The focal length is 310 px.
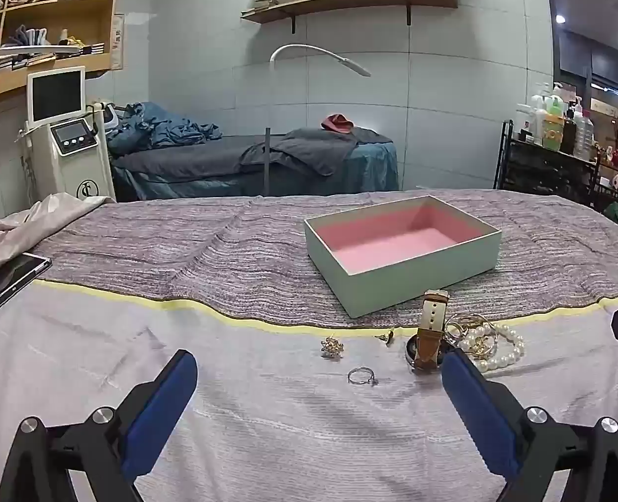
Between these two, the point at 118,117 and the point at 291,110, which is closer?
the point at 291,110

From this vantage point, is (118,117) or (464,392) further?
(118,117)

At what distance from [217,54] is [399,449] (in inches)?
92.93

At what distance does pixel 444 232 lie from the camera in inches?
16.15

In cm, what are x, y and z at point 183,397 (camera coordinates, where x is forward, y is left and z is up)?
(9.1, 4.4, -5.1)

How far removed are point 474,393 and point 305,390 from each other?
0.464 ft

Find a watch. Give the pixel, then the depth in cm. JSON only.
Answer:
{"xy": [432, 330], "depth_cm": 19.0}

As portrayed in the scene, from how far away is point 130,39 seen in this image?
1.915 meters

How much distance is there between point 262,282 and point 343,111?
147.4 cm

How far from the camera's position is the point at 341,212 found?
39.8cm

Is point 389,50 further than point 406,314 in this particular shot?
Yes

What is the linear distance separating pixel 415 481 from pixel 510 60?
1.601 meters

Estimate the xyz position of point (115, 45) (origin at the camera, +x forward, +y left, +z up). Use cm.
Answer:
(181.9, 172.7, 185.0)

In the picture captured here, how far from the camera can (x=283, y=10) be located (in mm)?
1319

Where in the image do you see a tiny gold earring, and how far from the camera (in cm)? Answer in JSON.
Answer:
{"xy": [387, 338], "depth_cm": 25.0}

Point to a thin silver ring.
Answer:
[361, 376]

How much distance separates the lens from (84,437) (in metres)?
0.050

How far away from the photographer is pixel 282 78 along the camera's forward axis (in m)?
1.640

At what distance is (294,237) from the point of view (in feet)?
1.458

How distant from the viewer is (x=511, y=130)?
76.5 centimetres

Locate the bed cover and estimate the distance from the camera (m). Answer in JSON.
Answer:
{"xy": [269, 439], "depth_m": 0.161}

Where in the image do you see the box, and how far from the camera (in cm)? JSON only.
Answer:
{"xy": [402, 276], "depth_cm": 27.8}
